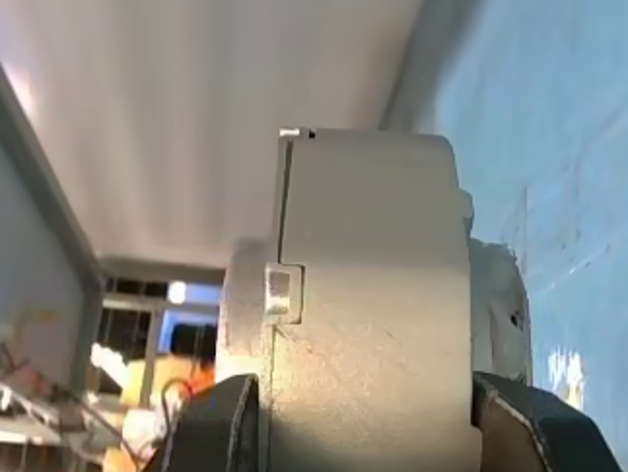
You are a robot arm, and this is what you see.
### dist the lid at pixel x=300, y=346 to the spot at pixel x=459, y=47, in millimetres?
Looks like 535 millimetres.

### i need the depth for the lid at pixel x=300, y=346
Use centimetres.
It's 9.1 centimetres away.

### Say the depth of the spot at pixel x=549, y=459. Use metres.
It's roughly 0.071 metres from the lens.

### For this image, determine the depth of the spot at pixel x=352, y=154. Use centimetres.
Maybe 11.0 centimetres.

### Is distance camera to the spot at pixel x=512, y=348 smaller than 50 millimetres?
no

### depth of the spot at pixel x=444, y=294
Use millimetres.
94 millimetres.

